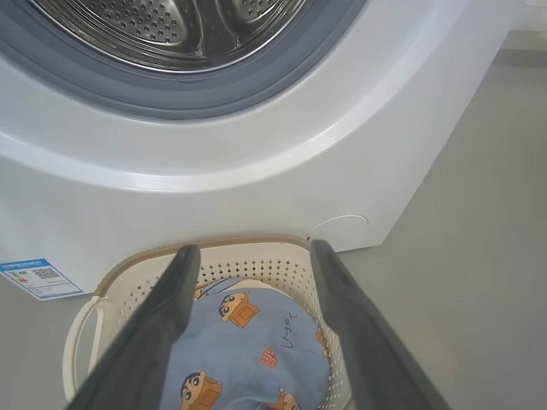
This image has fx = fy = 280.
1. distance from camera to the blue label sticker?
About 35.8 cm
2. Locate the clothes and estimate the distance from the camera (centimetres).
(245, 347), 31.9 cm
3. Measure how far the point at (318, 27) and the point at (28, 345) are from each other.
About 54.2 cm
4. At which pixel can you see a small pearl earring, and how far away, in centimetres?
Not in this picture
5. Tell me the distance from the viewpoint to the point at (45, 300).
About 42.4 cm
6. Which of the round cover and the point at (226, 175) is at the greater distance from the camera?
The round cover
